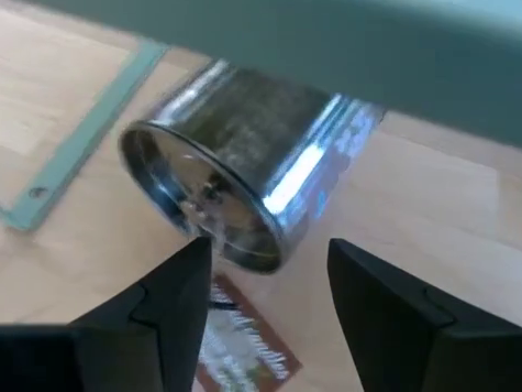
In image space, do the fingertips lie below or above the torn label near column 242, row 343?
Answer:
above
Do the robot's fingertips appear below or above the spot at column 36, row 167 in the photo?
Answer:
below
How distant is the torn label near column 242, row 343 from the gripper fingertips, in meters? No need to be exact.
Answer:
0.06 meters
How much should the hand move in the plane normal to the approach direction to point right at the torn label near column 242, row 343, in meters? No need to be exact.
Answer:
left: 0.01 meters / down: 0.05 meters
